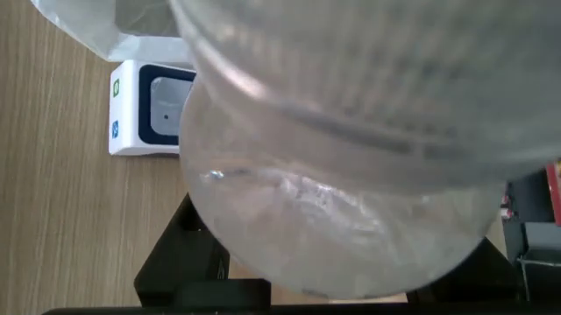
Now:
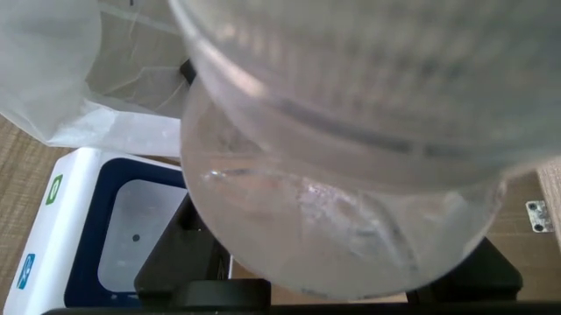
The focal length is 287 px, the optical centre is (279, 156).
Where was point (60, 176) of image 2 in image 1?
[117, 80]
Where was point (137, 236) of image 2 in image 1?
[167, 115]
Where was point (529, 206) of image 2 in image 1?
hidden
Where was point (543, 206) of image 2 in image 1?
hidden
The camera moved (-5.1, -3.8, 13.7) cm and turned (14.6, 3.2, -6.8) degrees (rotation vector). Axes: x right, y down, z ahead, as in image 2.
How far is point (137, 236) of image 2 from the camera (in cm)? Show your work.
Same point in image 1: (167, 115)
Lens distortion: small
Without the rotation = (167, 115) rotated by (-14.6, -3.2, 6.8) degrees = (151, 174)
Parallax in y = 174 − 236 = -62 px
Pixels from centre = 174 − 156 = 18 px
Depth = (focal length × move down − pixels from centre × move ahead) / parallax = (287 × (-3.8) − 18 × 13.7) / (-62) = (-1090.6 − 246.6) / (-62) = -1337.2 / (-62) = 21.6 cm
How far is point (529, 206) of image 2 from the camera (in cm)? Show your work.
Same point in image 1: hidden, so can't triangulate
Depth by eye ≈ 29.7 cm
